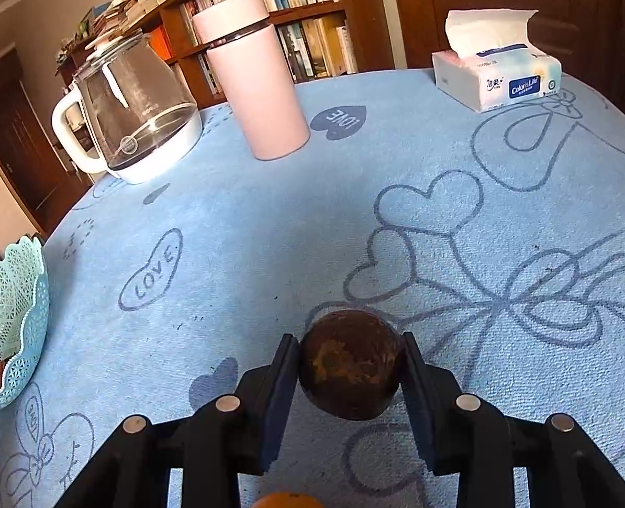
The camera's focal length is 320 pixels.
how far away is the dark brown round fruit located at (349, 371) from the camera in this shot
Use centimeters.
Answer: 9.8 centimeters
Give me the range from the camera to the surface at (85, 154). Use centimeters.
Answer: 37.7 centimeters
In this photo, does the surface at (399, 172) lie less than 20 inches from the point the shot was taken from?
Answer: yes
